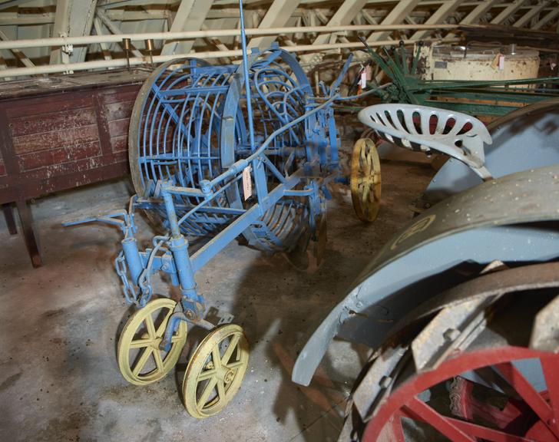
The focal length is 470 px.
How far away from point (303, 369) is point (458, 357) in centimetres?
59

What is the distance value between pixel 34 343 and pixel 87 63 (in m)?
3.08

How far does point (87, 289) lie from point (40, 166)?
3.62 feet

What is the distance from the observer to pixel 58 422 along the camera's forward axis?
2494mm

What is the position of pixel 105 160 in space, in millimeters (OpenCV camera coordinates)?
(-1574, -546, 4254)

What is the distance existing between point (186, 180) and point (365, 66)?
270cm

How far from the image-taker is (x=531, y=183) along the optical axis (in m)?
1.21

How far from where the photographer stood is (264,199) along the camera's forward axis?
10.4ft

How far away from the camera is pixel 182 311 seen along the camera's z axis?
2504 millimetres

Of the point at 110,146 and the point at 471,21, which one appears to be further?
the point at 471,21

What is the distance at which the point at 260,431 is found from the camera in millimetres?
2373

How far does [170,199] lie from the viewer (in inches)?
89.3

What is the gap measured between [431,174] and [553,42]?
16.4 feet

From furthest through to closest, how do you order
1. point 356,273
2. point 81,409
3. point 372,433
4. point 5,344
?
point 356,273, point 5,344, point 81,409, point 372,433

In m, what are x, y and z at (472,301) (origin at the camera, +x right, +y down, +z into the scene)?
(0.48, 0.20, 1.16)

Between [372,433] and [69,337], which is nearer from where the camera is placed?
[372,433]

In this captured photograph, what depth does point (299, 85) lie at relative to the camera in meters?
4.26

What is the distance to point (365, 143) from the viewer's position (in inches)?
177

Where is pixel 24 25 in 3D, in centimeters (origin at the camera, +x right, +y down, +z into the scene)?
(-272, -209, 502)

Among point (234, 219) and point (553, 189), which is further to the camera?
point (234, 219)

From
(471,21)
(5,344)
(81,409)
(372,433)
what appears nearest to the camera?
(372,433)

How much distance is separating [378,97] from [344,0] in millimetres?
1515

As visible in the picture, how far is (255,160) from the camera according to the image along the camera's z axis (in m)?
3.09
